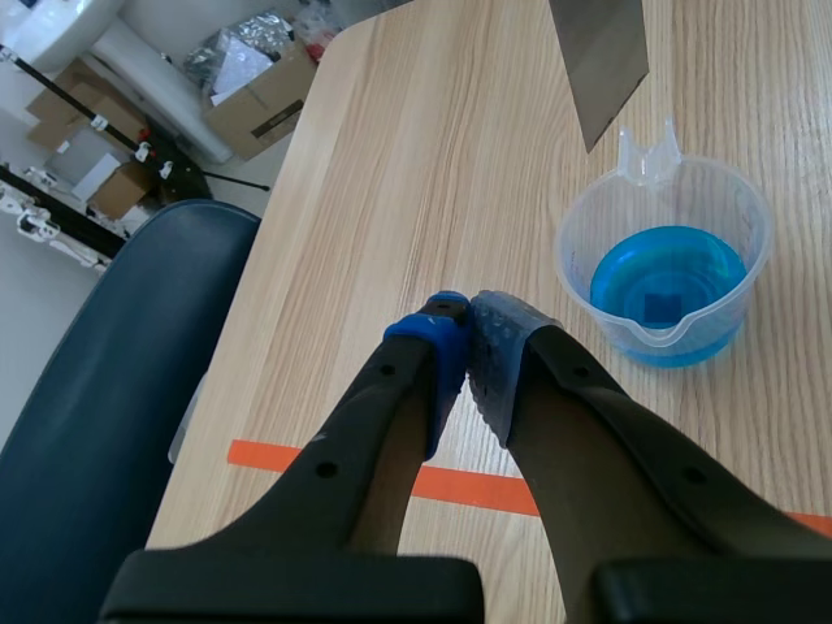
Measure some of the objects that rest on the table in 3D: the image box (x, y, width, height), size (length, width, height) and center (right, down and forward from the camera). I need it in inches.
clear plastic measuring cup: [555, 120, 217, 248], [4.0, 3.4, 3.5], [5.0, -0.8, 10.6] in

